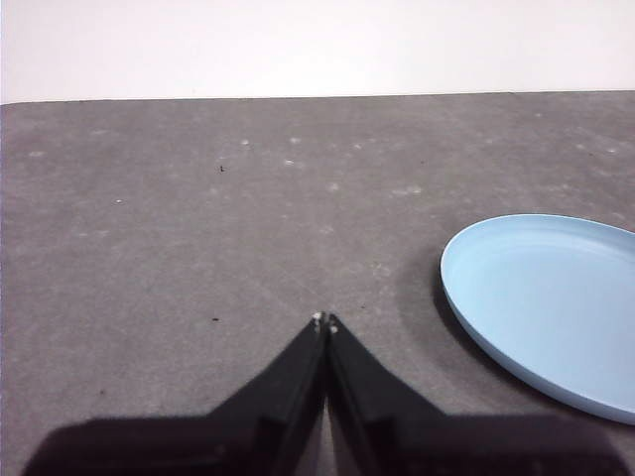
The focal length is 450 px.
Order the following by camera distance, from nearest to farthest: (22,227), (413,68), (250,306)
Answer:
(250,306) < (22,227) < (413,68)

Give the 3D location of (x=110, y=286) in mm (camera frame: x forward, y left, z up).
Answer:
(329, 156, -34)

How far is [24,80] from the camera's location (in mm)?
680

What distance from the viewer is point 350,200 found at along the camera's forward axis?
457 mm

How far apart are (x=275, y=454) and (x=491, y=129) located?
665mm

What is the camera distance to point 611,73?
0.86m

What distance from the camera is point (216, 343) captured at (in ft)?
0.94

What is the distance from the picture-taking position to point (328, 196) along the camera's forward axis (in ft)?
1.51

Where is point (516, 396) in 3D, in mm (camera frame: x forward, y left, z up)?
(260, -110, -90)

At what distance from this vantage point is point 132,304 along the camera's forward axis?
1.023 ft

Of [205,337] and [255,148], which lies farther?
[255,148]

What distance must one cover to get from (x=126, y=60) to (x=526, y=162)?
1.953 feet

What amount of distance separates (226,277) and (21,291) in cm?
14.2

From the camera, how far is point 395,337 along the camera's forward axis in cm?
29.5

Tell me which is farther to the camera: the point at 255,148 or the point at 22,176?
the point at 255,148

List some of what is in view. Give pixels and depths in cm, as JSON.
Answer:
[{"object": "plate", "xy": [552, 305], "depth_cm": 32.0}]

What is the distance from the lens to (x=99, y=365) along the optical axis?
10.52 inches

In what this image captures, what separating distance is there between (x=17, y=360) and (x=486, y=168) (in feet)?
1.60
